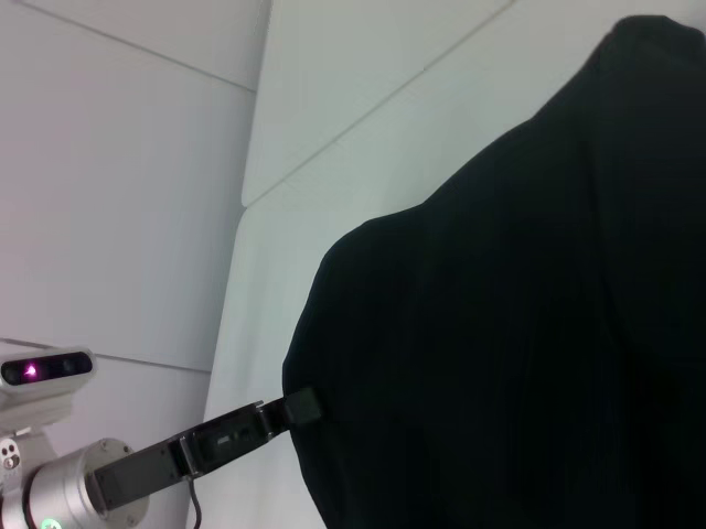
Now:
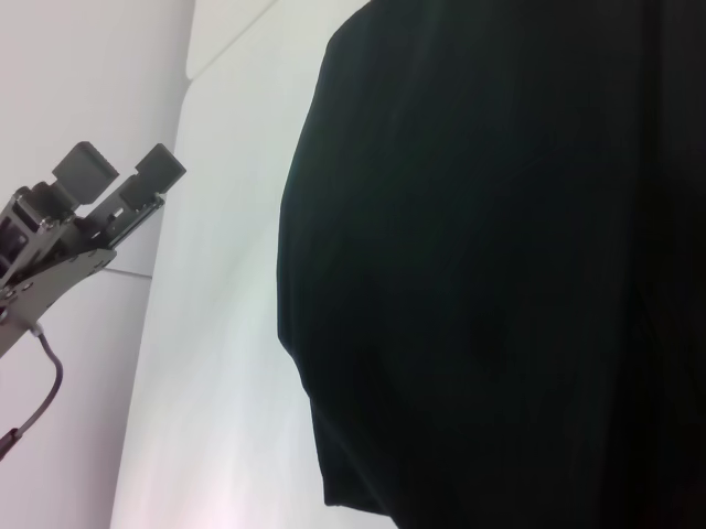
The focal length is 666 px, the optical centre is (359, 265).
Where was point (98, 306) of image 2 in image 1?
[164, 399]
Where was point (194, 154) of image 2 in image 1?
[248, 270]
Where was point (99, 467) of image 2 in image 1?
out of view
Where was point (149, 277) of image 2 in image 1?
[207, 372]
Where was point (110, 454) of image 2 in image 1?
out of view
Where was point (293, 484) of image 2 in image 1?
out of view
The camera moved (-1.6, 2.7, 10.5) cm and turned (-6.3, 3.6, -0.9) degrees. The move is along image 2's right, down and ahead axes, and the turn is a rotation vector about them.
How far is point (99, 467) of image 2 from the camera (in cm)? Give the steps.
Same point in image 1: out of view, so can't triangulate
Depth by eye ≈ 72.3 cm
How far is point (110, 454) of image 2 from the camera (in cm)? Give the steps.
Same point in image 1: out of view, so can't triangulate
Depth by eye ≈ 72.8 cm
